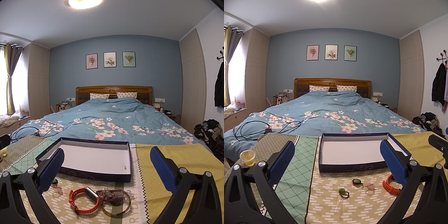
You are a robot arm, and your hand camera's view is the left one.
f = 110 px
how far is it the spot at pixel (90,196) to the spot at pixel (83,64)
I need it in meters. Round it. Tell me briefly. Close to 2.7 meters.
Calculate the distance from the spot at pixel (16,121) to the orange wristband at (84,200). I need it in meters. Round it. Tell me briefly. Around 2.4 meters, point to point.
depth of the shallow dark-blue box at (95,175)
I need it in meters. Round it. Tell me briefly. The depth is 0.2 meters.
Please give distance of the shallow dark-blue box at (95,175) from the spot at pixel (176,43). I need it in meters. Round it. Tell me briefly. My estimate is 3.2 meters.
